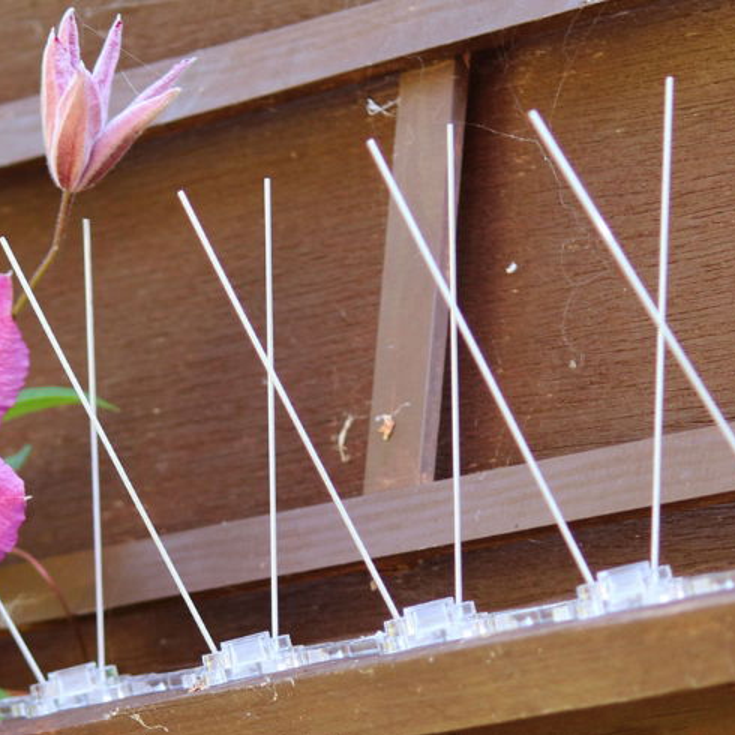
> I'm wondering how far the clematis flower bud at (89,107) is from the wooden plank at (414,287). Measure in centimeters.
9.7
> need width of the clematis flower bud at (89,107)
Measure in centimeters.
3.0
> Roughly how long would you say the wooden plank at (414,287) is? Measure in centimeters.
10.9
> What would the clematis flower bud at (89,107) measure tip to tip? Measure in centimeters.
4.4
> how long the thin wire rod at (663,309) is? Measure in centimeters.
10.9
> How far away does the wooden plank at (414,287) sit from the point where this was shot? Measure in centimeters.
70.0
